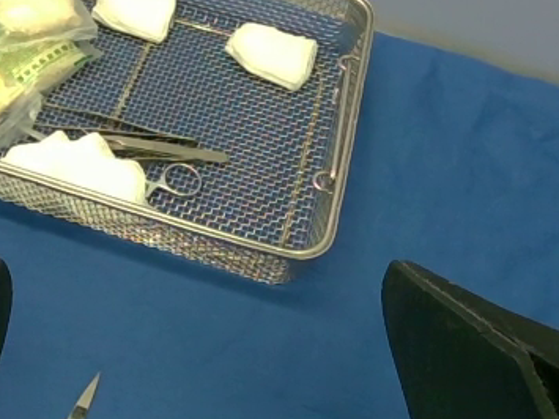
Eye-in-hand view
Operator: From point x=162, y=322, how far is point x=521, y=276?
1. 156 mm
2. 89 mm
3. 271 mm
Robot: 3. 271 mm
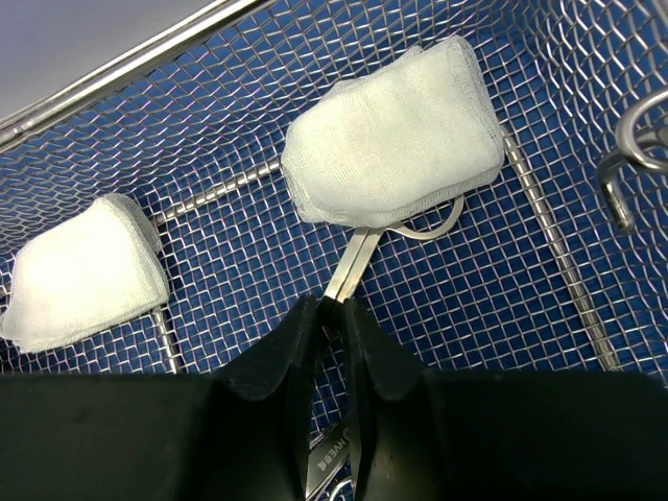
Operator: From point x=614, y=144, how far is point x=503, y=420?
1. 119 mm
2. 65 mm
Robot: 1. 119 mm
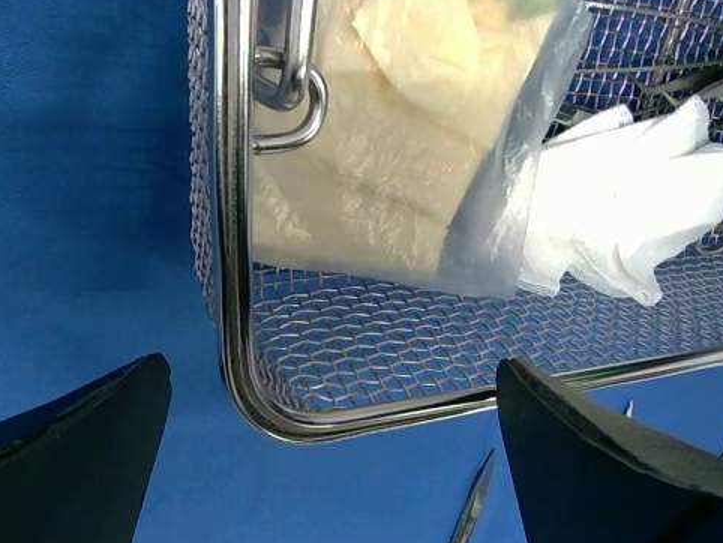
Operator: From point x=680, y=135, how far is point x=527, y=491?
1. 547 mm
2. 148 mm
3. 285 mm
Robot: 2. 148 mm
